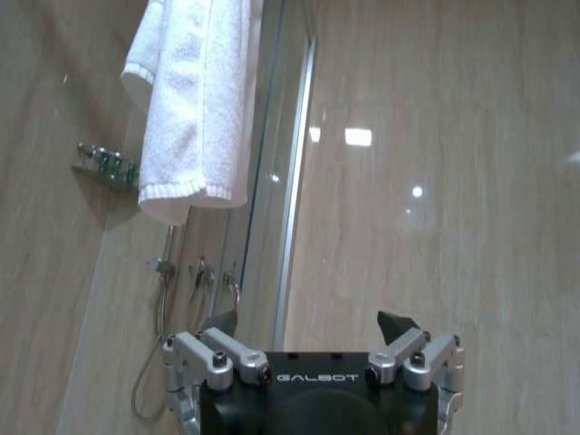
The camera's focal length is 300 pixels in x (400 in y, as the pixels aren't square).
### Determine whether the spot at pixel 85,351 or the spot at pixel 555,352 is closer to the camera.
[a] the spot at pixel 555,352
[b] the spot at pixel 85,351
[a] the spot at pixel 555,352

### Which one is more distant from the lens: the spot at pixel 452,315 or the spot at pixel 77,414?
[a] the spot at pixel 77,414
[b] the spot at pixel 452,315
[a] the spot at pixel 77,414

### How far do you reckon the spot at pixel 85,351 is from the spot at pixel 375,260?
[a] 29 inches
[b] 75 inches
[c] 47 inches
[c] 47 inches

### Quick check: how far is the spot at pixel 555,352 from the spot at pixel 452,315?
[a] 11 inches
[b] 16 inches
[a] 11 inches

